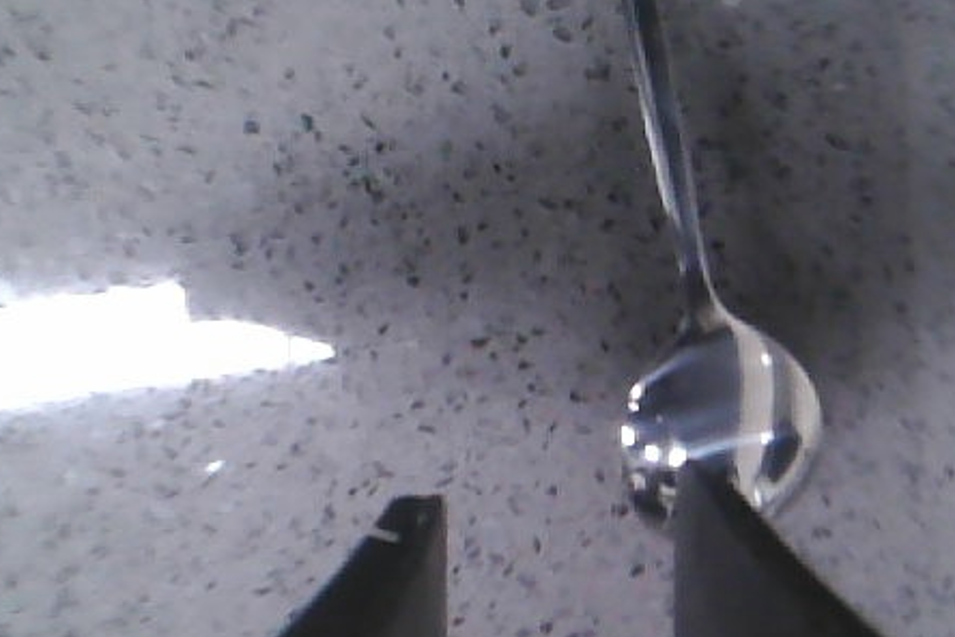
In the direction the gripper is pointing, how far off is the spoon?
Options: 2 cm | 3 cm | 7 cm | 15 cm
7 cm
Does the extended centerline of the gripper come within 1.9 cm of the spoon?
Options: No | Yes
No
